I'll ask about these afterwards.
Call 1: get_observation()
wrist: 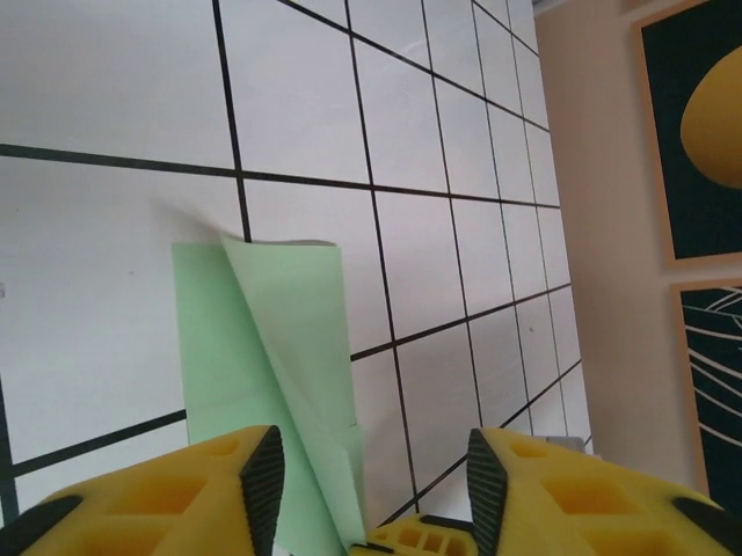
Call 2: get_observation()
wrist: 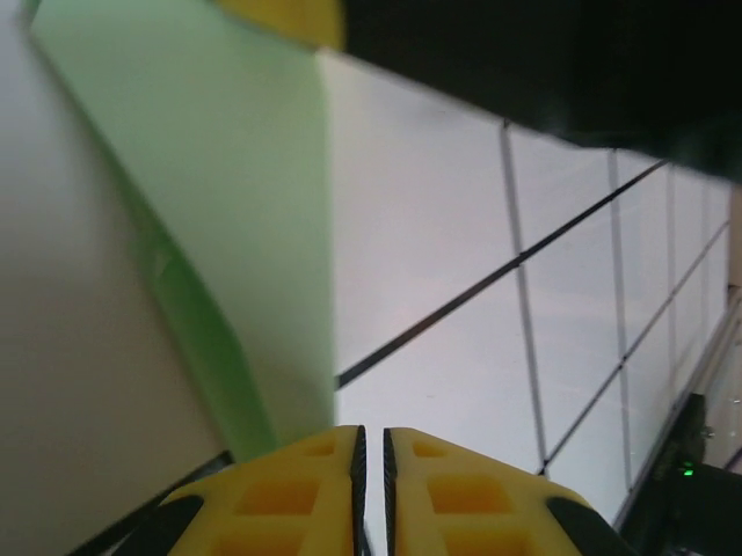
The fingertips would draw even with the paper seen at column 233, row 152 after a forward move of 0.028 metres.
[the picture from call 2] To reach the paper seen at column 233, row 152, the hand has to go left.
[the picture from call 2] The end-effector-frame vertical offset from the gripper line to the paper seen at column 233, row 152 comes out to 0.054 metres up.
